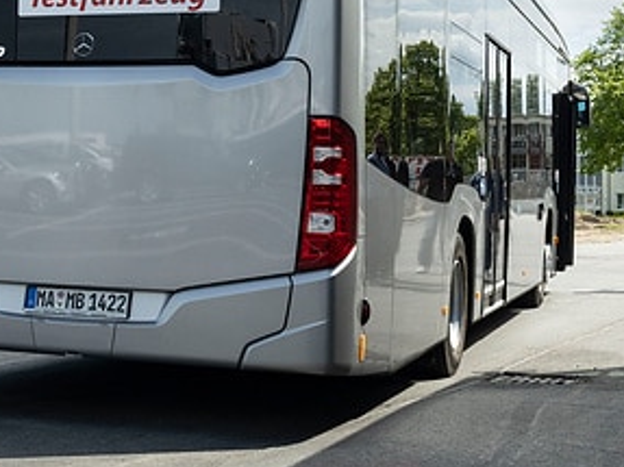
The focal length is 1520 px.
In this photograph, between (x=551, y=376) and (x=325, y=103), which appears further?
(x=551, y=376)

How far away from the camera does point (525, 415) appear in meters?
8.28

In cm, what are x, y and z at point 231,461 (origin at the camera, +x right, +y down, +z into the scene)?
(-35, 100, 670)

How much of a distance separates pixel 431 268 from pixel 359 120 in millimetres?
1796

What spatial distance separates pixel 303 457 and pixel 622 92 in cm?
6735

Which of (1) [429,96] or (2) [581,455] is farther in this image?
(1) [429,96]

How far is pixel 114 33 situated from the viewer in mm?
7302

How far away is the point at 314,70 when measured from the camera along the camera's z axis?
7.02m

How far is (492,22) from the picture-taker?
1153 centimetres

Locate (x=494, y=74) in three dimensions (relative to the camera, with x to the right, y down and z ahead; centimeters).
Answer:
(136, -119, 1154)

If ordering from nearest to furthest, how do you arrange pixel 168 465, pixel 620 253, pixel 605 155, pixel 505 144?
pixel 168 465
pixel 505 144
pixel 620 253
pixel 605 155

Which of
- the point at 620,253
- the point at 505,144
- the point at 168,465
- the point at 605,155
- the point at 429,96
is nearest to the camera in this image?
the point at 168,465

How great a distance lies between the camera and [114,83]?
726 centimetres

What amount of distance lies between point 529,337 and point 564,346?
802 millimetres

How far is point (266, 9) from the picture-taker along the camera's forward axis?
7120 mm

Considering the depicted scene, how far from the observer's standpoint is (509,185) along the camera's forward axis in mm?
12213

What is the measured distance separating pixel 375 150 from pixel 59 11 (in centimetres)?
169

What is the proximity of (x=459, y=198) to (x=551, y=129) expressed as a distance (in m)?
6.25

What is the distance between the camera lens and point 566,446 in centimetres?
734

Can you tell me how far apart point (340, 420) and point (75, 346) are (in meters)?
1.53

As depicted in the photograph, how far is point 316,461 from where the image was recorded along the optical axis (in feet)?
22.1

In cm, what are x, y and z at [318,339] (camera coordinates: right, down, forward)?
(3, 49, 701)
